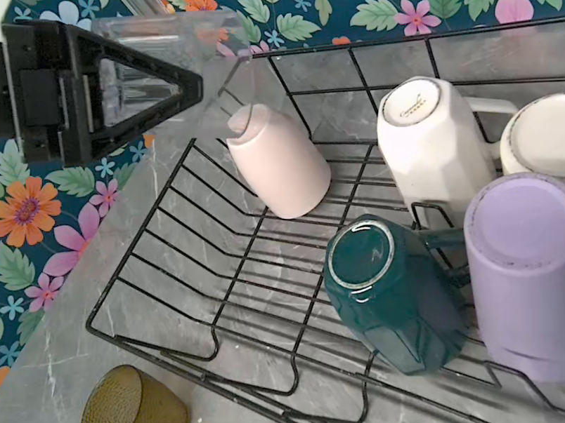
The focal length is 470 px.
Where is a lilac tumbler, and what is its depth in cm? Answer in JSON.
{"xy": [542, 305], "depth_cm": 25.6}
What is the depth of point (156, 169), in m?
0.768
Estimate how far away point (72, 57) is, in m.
0.234
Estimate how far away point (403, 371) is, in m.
0.360
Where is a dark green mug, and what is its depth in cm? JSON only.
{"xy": [396, 299], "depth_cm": 29.6}
